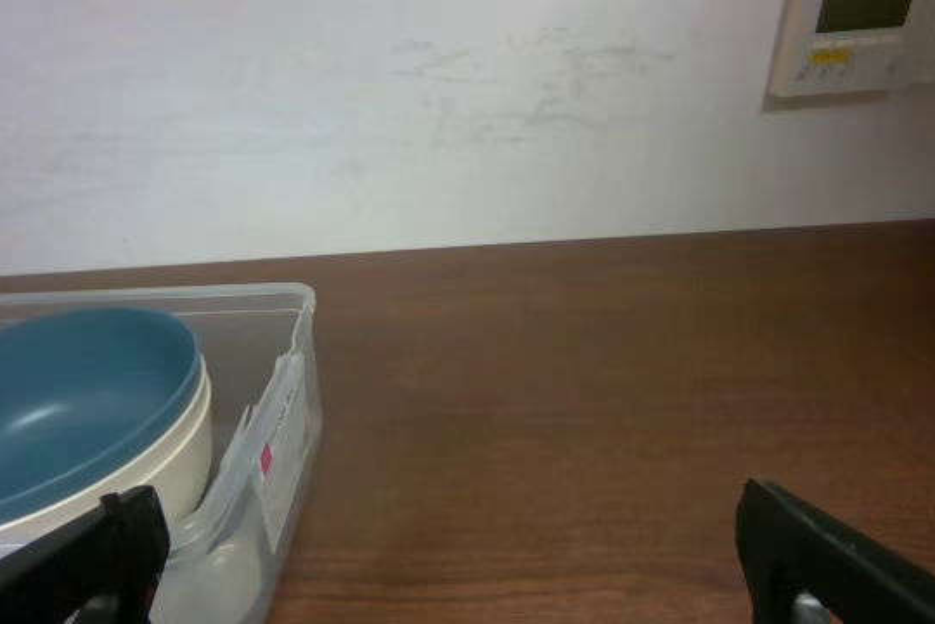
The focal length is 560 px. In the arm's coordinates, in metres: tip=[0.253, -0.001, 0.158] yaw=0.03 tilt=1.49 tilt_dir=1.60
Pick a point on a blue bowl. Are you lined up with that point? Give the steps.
Blue bowl: at (28, 408)
Spot straight below the gripper: below the picture
Gap right in the picture ≈ -0.259 m
Gap up in the picture ≈ 0.202 m
Picture right, in the arm's axes = (cos(yaw), sin(yaw)) = (cos(0.03), sin(0.03)) = (1.000, 0.030)
Picture up, in the arm's axes = (-sin(yaw), cos(yaw)) = (-0.030, 1.000)
Move = gap right × picture right + gap up × picture up = -0.259 × (1.000, 0.030) + 0.202 × (-0.030, 1.000) = (-0.265, 0.194) m
New position = tip + move = (0.253, -0.001) + (-0.265, 0.194) = (-0.012, 0.193) m
Length of the move = √((-0.265)² + 0.194²) = 0.328 m
Lined up (within 0.02 m)? 0.328 ≥ 0.02, so no
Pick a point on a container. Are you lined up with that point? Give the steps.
Container: at (246, 321)
Spot straight below the gripper: below the picture
Gap right in the picture ≈ -0.122 m
Gap up in the picture ≈ 0.228 m
Picture right, in the arm's axes = (cos(yaw), sin(yaw)) = (cos(0.03), sin(0.03)) = (1.000, 0.030)
Picture up, in the arm's axes = (-sin(yaw), cos(yaw)) = (-0.030, 1.000)
Move = gap right × picture right + gap up × picture up = -0.122 × (1.000, 0.030) + 0.228 × (-0.030, 1.000) = (-0.129, 0.224) m
New position = tip + move = (0.253, -0.001) + (-0.129, 0.224) = (0.124, 0.223) m
Length of the move = √((-0.129)² + 0.224²) = 0.258 m
Lined up (within 0.02 m)? 0.258 ≥ 0.02, so no
